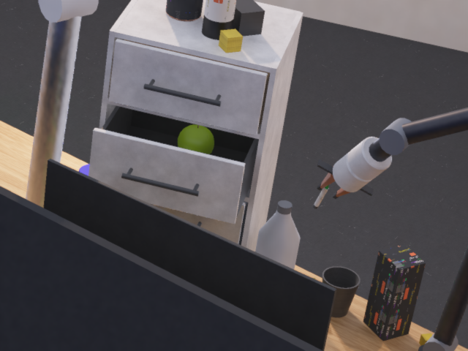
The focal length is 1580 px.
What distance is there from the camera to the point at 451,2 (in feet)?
20.22

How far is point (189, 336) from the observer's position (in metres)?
2.71

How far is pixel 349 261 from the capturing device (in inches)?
191.33

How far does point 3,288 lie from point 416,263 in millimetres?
921

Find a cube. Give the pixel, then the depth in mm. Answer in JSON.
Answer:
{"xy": [230, 41], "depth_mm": 3125}

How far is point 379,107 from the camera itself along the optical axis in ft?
18.87

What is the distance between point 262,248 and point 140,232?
0.48m

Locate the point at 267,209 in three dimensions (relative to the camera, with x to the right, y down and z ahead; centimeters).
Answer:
(7.5, 7.7, 357.6)

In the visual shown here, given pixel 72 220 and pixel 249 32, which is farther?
pixel 249 32

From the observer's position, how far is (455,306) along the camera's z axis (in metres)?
3.16

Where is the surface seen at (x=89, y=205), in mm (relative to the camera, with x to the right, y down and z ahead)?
(-266, 55, 2917)

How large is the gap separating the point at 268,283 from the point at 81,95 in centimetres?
285.6

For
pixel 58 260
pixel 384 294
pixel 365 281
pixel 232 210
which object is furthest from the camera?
pixel 365 281

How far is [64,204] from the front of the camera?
2950 millimetres

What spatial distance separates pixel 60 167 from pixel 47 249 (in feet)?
0.56

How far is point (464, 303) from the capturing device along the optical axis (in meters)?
3.16

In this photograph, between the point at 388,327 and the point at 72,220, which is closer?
the point at 72,220

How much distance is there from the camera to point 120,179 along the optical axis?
3.18m

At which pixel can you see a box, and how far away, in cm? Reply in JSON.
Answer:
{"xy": [393, 292], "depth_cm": 337.1}
